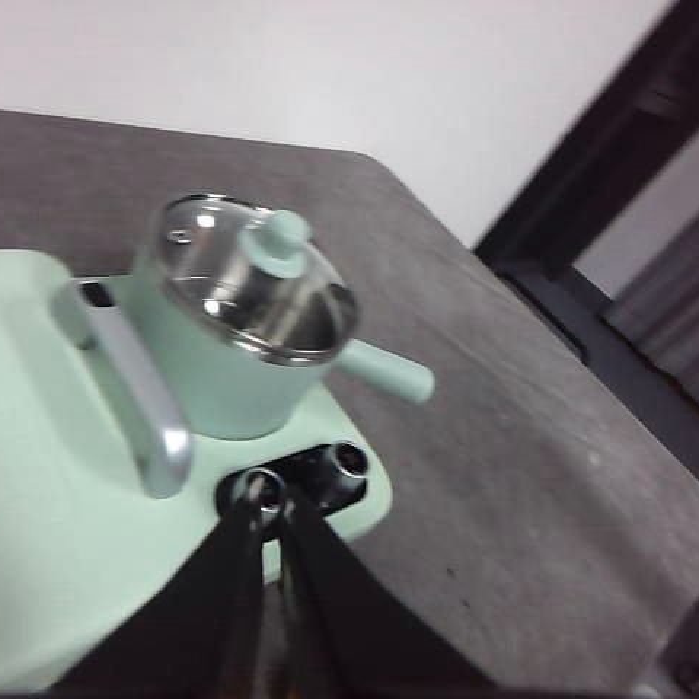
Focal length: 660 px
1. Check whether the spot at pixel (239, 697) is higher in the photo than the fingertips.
no
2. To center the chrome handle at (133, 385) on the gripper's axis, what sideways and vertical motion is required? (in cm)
7.5 cm left, then 7.0 cm down
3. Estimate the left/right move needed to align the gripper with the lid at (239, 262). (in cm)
2.2 cm left
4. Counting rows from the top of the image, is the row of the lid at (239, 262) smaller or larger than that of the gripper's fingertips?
smaller
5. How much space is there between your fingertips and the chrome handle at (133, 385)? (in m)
roughly 0.241 m
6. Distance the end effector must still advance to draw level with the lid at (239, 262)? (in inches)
roughly 12.3 in
